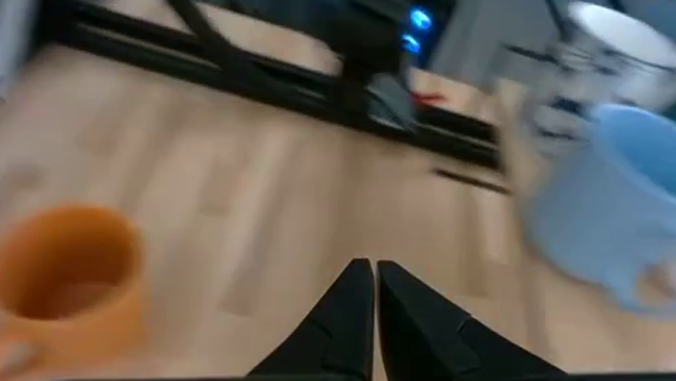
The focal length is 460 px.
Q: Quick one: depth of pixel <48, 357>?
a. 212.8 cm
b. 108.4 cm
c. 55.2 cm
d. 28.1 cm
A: d
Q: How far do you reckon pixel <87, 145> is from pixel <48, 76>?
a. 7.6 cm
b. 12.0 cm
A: b
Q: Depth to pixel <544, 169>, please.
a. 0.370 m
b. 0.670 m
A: a
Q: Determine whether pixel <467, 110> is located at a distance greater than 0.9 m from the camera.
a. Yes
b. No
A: b
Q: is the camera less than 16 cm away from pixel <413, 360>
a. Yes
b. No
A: a
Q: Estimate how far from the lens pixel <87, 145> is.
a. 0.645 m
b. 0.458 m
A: b
